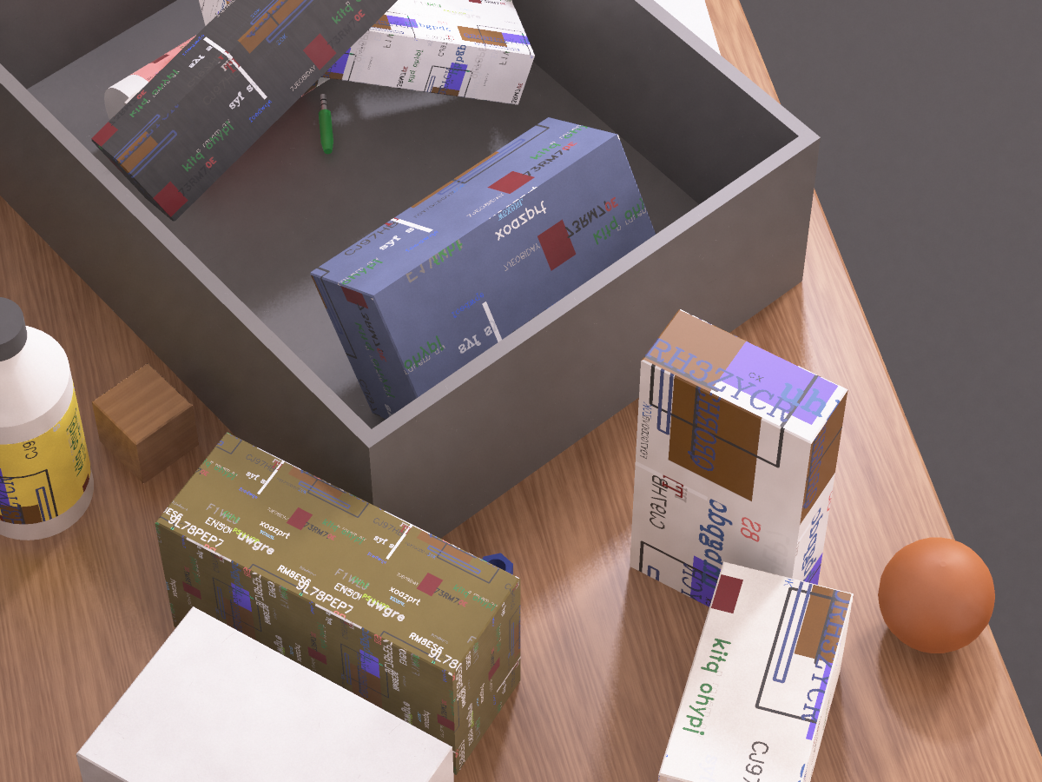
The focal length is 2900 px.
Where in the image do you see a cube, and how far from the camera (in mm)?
(145,423), 1495 mm

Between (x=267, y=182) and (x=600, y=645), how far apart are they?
0.352 metres

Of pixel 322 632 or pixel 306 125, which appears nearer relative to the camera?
pixel 322 632

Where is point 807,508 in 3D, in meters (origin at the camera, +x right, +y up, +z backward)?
(0.135, -0.056, -1.369)

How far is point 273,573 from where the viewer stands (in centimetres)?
137.1

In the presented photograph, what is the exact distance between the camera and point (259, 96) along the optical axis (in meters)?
1.511

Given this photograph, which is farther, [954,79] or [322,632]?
[954,79]

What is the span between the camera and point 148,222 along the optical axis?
4.809 ft

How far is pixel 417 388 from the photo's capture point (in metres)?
1.475

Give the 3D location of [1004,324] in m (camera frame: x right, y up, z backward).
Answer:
(0.439, 0.060, -2.631)

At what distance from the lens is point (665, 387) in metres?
1.349

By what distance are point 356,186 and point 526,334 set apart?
24.5cm

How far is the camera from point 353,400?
1.545 m

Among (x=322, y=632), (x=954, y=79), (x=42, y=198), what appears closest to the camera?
(x=322, y=632)

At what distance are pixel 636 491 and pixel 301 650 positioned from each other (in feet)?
0.597

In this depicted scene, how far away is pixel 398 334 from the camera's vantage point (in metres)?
1.461

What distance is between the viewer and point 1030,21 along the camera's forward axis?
2.851m

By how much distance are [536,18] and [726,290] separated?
0.222 metres

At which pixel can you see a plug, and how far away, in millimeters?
[326, 126], 1649 millimeters
